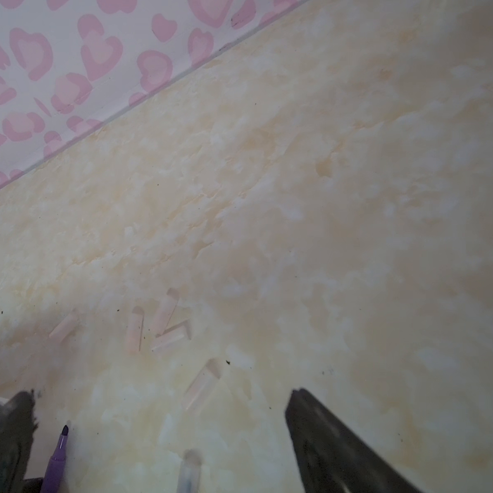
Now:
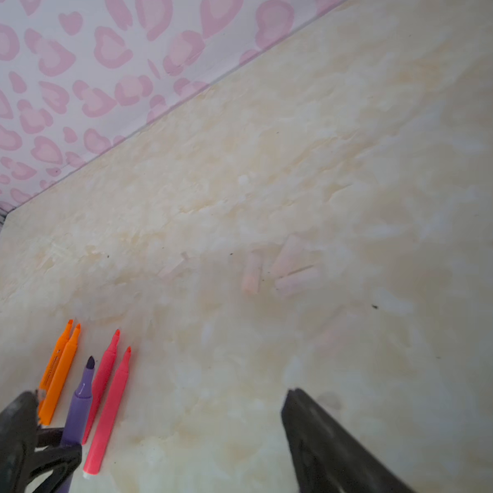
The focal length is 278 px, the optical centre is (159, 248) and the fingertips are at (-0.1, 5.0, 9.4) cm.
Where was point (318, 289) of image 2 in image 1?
[187, 346]
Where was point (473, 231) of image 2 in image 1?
[293, 292]
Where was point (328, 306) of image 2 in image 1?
[194, 363]
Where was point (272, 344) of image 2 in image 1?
[150, 404]
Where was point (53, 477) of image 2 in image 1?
out of view
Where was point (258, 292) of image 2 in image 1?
[139, 351]
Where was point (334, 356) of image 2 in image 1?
[198, 412]
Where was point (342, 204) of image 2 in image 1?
[206, 262]
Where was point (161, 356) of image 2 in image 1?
[54, 424]
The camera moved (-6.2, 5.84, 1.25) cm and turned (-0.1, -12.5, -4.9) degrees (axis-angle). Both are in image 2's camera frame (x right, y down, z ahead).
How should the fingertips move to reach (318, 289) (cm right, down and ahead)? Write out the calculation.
Same point in image 1: (187, 346)
Lens distortion: small
With the camera's turn undone = (187, 346) rotated by (0.1, 12.5, 4.9) degrees = (241, 355)
Shift in x = 241 - 318 = -77 px
Pixels from centre = 241 - 159 = 82 px
Depth = (focal length × move right - pixels from centre × move ahead) / shift = (278 × (-6.2) - 82 × 1.25) / (-77) = (-1723.6 - 102.5) / (-77) = -1826.1 / (-77) = 23.7 cm
Right of the camera ≈ 13.7 cm
Down from the camera ≈ 3.3 cm
Offset = (right, down, depth) - fingertips = (13.7, 3.3, 23.7) - (-0.1, 5.0, 9.4) = (13.8, -1.7, 14.3) cm
Between the fingers? no
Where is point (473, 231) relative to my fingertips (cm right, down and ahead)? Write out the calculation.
Same point in image 1: (293, 292)
Lens distortion: small
With the camera's turn undone = (293, 292) rotated by (0.1, 12.5, 4.9) degrees = (373, 314)
Shift in x = 373 - 473 = -100 px
Pixels from centre = 373 - 159 = 214 px
Depth = (focal length × move right - pixels from centre × move ahead) / shift = (278 × (-6.2) - 214 × 1.25) / (-100) = (-1723.6 - 267.5) / (-100) = -1991.1 / (-100) = 19.9 cm
Right of the camera ≈ 22.6 cm
Down from the camera ≈ -1.1 cm
Offset = (right, down, depth) - fingertips = (22.6, -1.1, 19.9) - (-0.1, 5.0, 9.4) = (22.7, -6.1, 10.5) cm
Between the fingers? no
